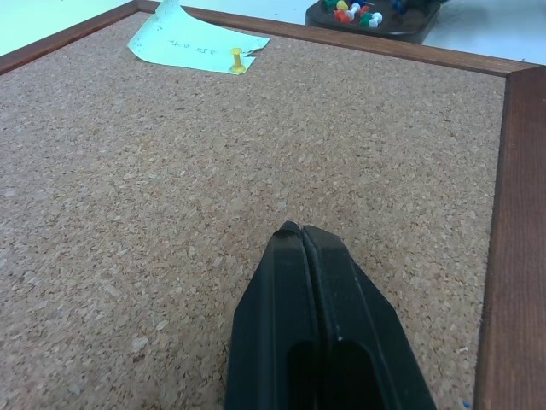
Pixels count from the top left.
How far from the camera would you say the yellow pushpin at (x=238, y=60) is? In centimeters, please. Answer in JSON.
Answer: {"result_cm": 19.1}
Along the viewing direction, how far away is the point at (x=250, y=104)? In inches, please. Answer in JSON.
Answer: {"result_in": 6.5}
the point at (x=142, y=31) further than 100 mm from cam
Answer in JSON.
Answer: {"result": true}
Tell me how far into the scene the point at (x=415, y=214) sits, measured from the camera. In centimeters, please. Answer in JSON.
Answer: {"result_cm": 11.5}
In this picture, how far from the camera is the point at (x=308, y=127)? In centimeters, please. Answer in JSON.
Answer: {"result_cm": 15.0}
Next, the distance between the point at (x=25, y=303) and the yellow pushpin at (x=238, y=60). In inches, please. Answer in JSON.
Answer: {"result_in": 6.1}
